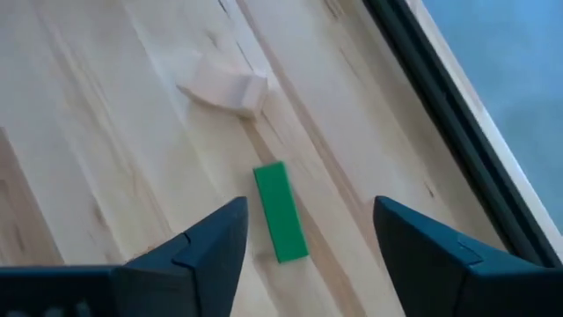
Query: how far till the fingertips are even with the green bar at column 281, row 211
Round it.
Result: 10 cm
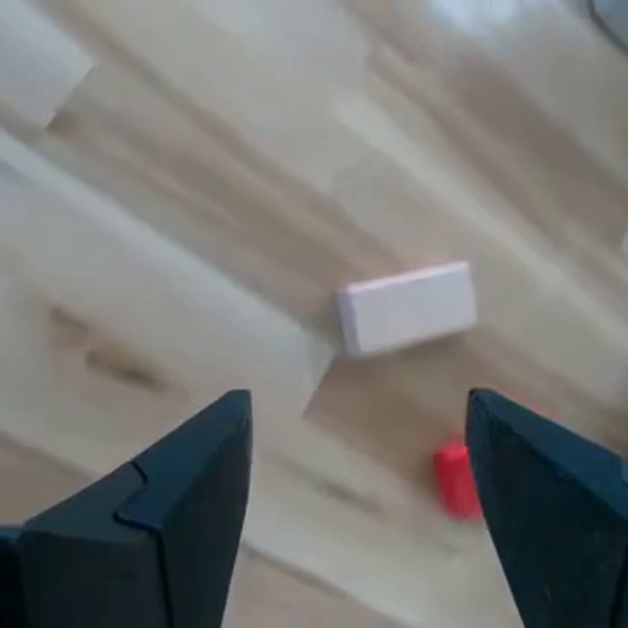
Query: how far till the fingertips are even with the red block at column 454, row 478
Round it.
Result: 12 cm
